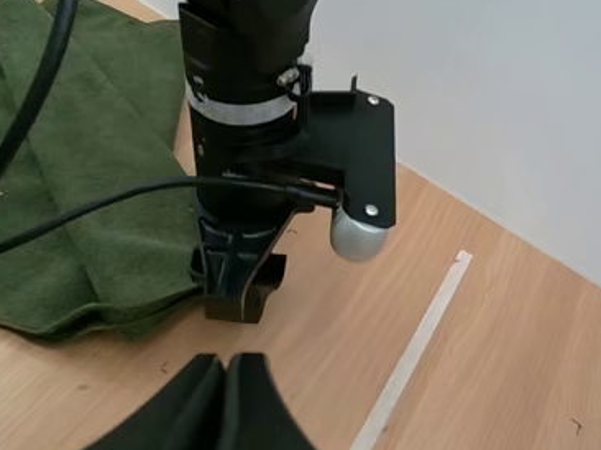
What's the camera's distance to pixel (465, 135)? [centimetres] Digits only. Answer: 55.2
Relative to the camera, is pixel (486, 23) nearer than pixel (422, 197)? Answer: yep
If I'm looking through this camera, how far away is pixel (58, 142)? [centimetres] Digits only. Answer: 47.4
